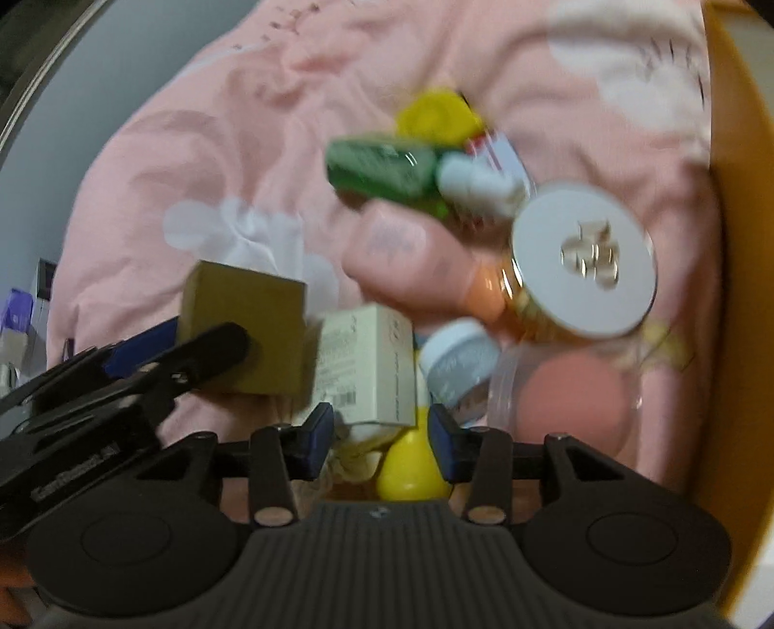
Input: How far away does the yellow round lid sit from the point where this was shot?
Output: 19.4 centimetres
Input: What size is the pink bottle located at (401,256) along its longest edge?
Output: 7.7 centimetres
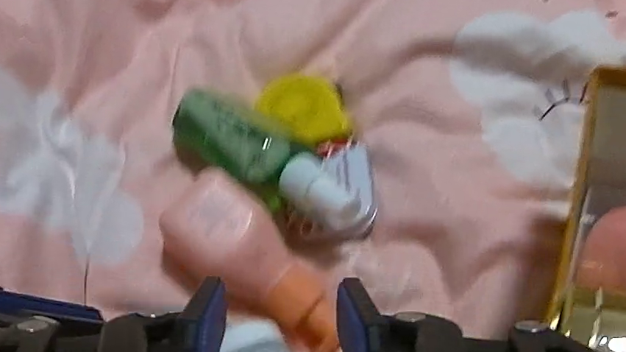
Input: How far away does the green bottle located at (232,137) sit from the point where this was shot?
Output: 27.4 centimetres
